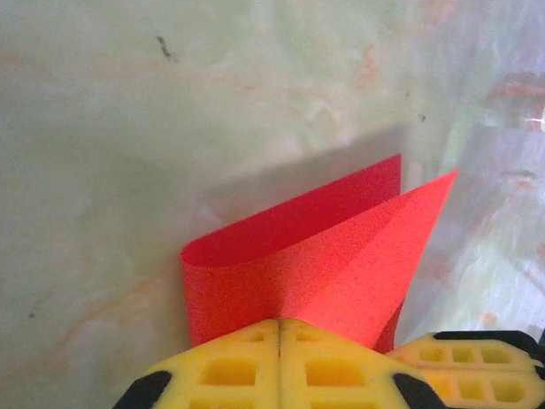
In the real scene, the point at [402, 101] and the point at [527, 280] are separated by 13.4 inches, point to point.
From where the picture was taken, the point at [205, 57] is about 2.8 inches away.
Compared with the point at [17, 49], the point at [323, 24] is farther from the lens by 1.5 inches.
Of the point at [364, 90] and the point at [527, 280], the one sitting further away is the point at [527, 280].
